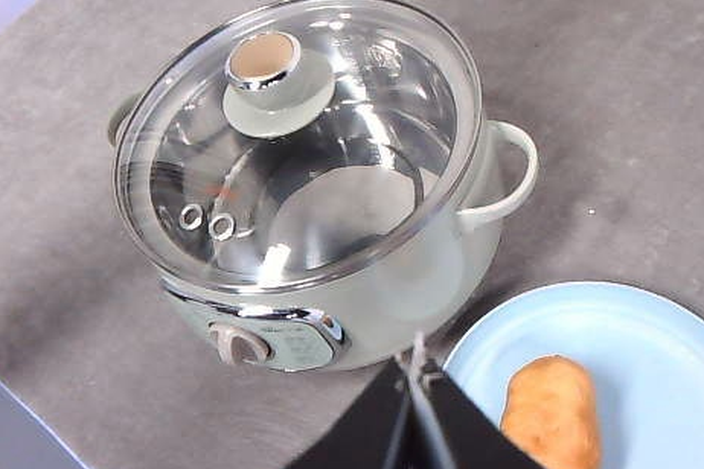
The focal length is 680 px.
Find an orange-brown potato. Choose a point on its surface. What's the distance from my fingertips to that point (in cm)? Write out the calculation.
Where the fingertips would meet: at (412, 372), depth ≈ 13.4 cm
Orange-brown potato: at (550, 413), depth ≈ 39.0 cm
Forward = object depth - fingertip depth = 39.0 - 13.4 = 25.6 cm
Right of the fingertips ≈ 7.8 cm
Down from the fingertips ≈ 7.3 cm
Straight-line distance = √(forward² + right² + down²) = √(25.6² + 7.8² + 7.3²) = 27.7 cm
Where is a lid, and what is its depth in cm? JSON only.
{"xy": [351, 154], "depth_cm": 54.8}
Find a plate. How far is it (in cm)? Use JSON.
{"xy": [683, 413], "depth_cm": 42.4}
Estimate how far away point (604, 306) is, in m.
0.460
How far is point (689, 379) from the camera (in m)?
0.433
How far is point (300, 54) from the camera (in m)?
0.398
